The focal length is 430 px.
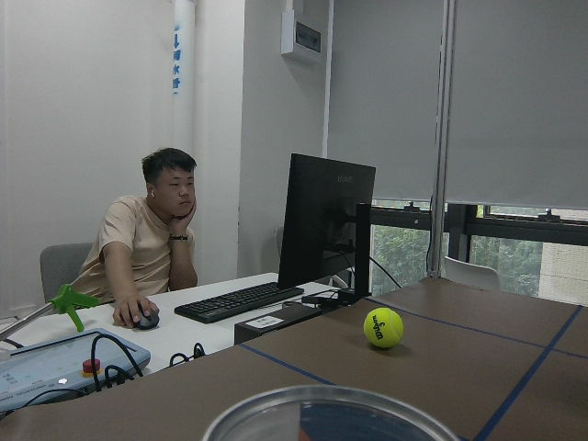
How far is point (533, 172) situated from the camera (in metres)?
2.198

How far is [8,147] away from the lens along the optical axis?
2.046m

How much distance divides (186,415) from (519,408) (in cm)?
42.9

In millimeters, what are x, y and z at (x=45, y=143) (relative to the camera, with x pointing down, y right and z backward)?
(-400, -1264, -2164)

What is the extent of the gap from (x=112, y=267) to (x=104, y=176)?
1.286 meters

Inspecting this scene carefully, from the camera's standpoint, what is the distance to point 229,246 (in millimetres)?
2401

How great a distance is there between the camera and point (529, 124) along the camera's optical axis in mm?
2197

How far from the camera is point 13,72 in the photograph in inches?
79.98

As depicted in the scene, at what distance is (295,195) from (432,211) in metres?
0.531

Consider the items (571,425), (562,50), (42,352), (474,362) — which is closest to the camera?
(571,425)

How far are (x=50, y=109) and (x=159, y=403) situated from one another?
2110mm

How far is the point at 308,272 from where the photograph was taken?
1.079 m

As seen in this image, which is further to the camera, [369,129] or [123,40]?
[369,129]

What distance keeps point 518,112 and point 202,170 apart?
174.9 centimetres

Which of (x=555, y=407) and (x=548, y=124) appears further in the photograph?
(x=548, y=124)

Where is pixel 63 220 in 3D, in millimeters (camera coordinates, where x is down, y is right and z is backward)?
(-7, -1222, -2263)

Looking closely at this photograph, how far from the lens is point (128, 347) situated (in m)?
0.880

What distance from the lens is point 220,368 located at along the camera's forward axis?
0.639 metres

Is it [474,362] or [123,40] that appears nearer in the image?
[474,362]

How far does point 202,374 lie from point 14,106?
2.032 meters

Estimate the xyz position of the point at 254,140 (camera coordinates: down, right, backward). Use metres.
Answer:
(-0.460, -0.224, -2.384)

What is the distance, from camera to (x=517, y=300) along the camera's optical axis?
3.564 feet

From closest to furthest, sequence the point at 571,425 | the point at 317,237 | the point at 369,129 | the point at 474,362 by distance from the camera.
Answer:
the point at 571,425 < the point at 474,362 < the point at 317,237 < the point at 369,129
